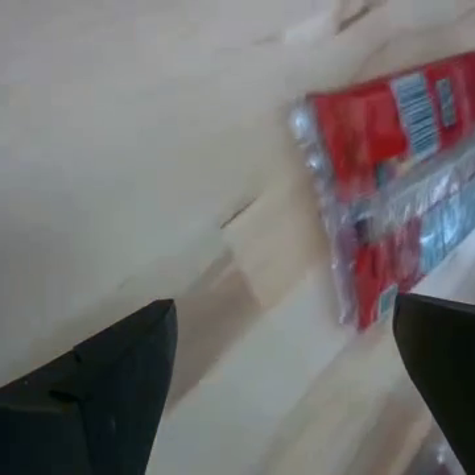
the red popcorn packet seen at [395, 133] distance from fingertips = 5.5 inches
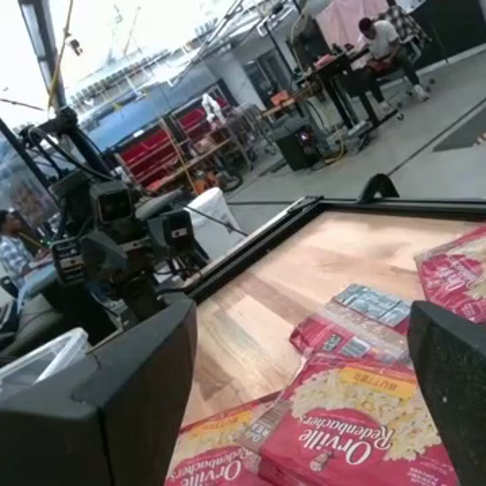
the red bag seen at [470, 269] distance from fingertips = 13.4 inches
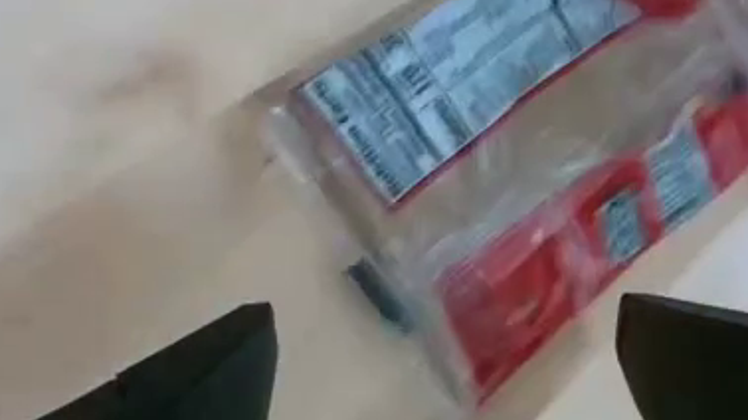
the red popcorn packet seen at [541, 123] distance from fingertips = 4.0 inches
